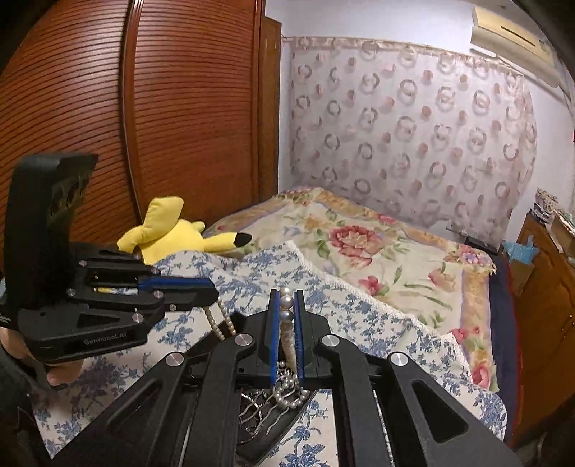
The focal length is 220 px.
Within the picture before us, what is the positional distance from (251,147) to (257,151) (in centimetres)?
5.0

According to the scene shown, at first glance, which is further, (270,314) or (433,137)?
(433,137)

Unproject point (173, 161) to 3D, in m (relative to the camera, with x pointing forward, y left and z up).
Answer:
(0.799, 0.475, 0.339)

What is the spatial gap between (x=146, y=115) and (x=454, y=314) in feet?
4.438

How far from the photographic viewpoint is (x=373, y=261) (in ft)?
2.872

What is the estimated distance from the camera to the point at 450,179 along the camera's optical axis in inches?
54.16

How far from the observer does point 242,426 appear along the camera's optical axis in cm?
17.3

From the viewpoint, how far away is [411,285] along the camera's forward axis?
0.750m

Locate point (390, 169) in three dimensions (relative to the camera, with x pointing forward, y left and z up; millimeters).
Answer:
(1659, -876, 618)

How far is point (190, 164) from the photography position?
0.879 m

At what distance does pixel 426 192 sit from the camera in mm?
1553

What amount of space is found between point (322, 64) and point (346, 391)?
7.269 feet

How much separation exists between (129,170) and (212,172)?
428mm

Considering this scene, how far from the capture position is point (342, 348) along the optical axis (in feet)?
0.241

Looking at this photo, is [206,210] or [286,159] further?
[286,159]

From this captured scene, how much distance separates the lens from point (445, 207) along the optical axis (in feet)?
4.930

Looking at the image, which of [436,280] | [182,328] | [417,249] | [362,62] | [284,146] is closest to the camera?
[182,328]

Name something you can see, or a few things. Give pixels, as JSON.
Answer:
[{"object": "wooden wardrobe", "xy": [108, 108]}]
